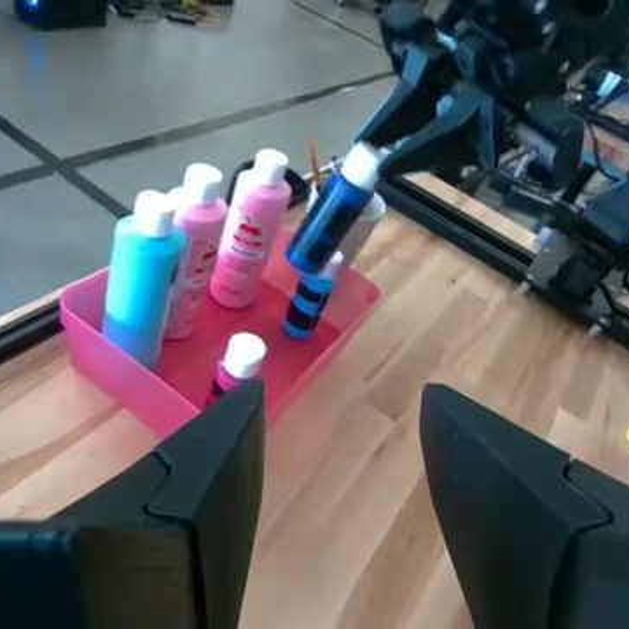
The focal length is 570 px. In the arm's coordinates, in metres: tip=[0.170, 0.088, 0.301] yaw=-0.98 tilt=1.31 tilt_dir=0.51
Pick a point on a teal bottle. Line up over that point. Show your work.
Teal bottle: pixel (145, 278)
Spot straight below the gripper: below the image
Gap right in the image ≈ -0.073 m
Gap up in the image ≈ 0.267 m
Image right, in the arm's axes = (cos(yaw), sin(yaw)) = (cos(-0.98), sin(-0.98)) = (0.557, -0.830)
Image up, in the arm's axes = (-sin(yaw), cos(yaw)) = (0.830, 0.557)
Move = gap right × image right + gap up × image up = -0.073 × (0.557, -0.830) + 0.267 × (0.830, 0.557) = (0.181, 0.209) m
Goal = tip + move = (0.170, 0.088) + (0.181, 0.209) = (0.351, 0.297) m
Distance to move = √(0.181² + 0.209²) = 0.276 m
Lined up before moving (within 0.02 m)? 0.276 ≥ 0.02, so no
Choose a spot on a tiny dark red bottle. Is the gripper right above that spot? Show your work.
Tiny dark red bottle: pixel (238, 366)
Spot straight below the gripper: below the image
Gap right in the image ≈ 0.005 m
Gap up in the image ≈ 0.228 m
Image right, in the arm's axes = (cos(yaw), sin(yaw)) = (cos(-0.98), sin(-0.98)) = (0.557, -0.830)
Image up, in the arm's axes = (-sin(yaw), cos(yaw)) = (0.830, 0.557)
Move = gap right × image right + gap up × image up = 0.005 × (0.557, -0.830) + 0.228 × (0.830, 0.557) = (0.192, 0.123) m
Goal = tip + move = (0.170, 0.088) + (0.192, 0.123) = (0.362, 0.211) m
Distance to move = √(0.192² + 0.123²) = 0.228 m
Lined up (within 0.02 m)? 0.228 ≥ 0.02, so no
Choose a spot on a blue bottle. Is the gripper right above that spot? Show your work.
Blue bottle: pixel (325, 222)
Spot straight below the gripper: below the image
Gap right in the image ≈ 0.039 m
Gap up in the image ≈ 0.284 m
Image right, in the arm's axes = (cos(yaw), sin(yaw)) = (cos(-0.98), sin(-0.98)) = (0.557, -0.830)
Image up, in the arm's axes = (-sin(yaw), cos(yaw)) = (0.830, 0.557)
Move = gap right × image right + gap up × image up = 0.039 × (0.557, -0.830) + 0.284 × (0.830, 0.557) = (0.257, 0.126) m
Goal = tip + move = (0.170, 0.088) + (0.257, 0.126) = (0.427, 0.214) m
Distance to move = √(0.257² + 0.126²) = 0.286 m
Lined up (within 0.02 m)? 0.286 ≥ 0.02, so no
